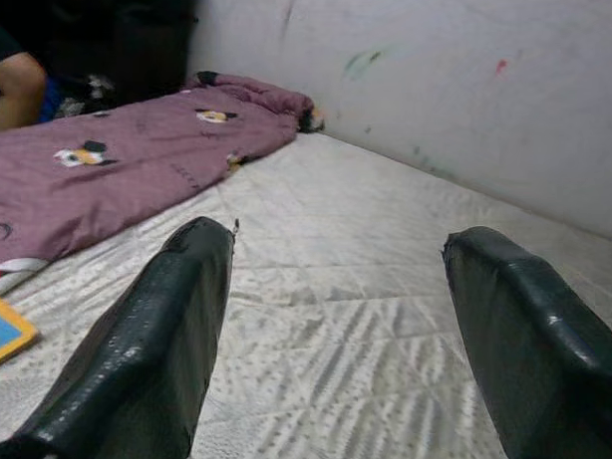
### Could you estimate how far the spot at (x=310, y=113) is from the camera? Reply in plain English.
The spot at (x=310, y=113) sits 137.9 cm from the camera.

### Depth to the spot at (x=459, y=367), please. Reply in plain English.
Seen from the camera, the spot at (x=459, y=367) lies at a depth of 64.1 cm.

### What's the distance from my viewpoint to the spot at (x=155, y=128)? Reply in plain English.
Relative to the camera, the spot at (x=155, y=128) sits at a depth of 109.9 cm.

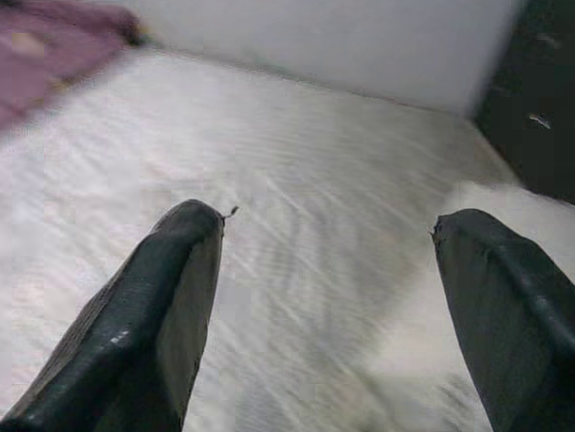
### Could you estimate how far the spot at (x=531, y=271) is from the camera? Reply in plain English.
The spot at (x=531, y=271) sits 6.8 cm from the camera.

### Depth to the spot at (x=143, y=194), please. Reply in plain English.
Seen from the camera, the spot at (x=143, y=194) lies at a depth of 75.5 cm.

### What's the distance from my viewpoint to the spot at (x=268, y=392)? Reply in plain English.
Relative to the camera, the spot at (x=268, y=392) sits at a depth of 49.0 cm.

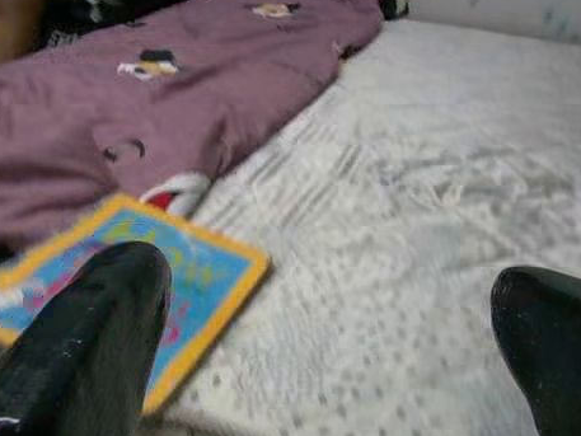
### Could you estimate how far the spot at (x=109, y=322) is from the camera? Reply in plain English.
The spot at (x=109, y=322) sits 7.1 cm from the camera.

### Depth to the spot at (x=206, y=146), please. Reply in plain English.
Seen from the camera, the spot at (x=206, y=146) lies at a depth of 56.4 cm.

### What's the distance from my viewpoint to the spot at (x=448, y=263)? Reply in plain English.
Relative to the camera, the spot at (x=448, y=263) sits at a depth of 46.4 cm.

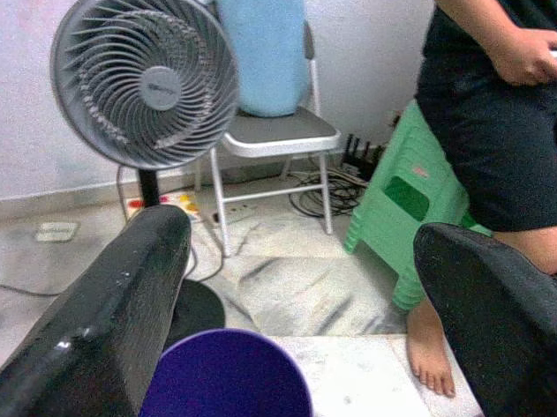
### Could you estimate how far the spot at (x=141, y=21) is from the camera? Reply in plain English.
The spot at (x=141, y=21) sits 47.8 cm from the camera.

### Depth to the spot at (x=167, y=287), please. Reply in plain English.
Seen from the camera, the spot at (x=167, y=287) lies at a depth of 8.2 cm.

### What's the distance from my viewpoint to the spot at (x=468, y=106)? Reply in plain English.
Relative to the camera, the spot at (x=468, y=106) sits at a depth of 75.1 cm.

